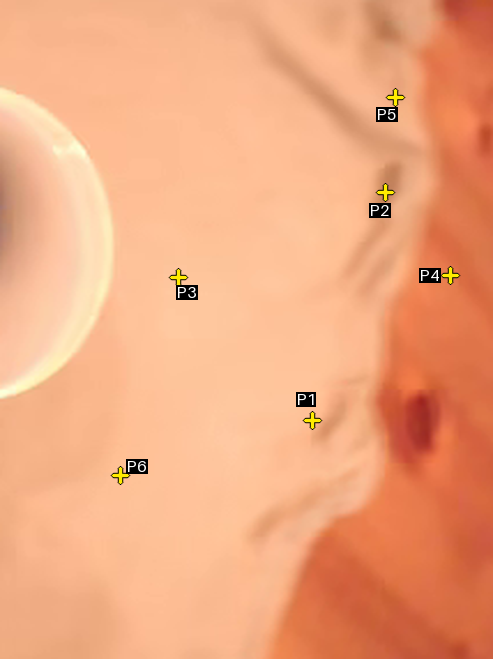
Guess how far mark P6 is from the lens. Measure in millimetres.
about 378 mm
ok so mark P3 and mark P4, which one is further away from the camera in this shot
mark P4
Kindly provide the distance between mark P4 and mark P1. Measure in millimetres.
about 118 mm
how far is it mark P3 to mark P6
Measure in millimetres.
about 76 mm
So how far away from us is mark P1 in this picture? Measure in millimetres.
about 430 mm
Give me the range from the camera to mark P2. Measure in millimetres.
about 455 mm
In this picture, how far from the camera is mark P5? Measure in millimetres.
about 453 mm
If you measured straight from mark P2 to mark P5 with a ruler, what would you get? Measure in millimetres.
about 41 mm
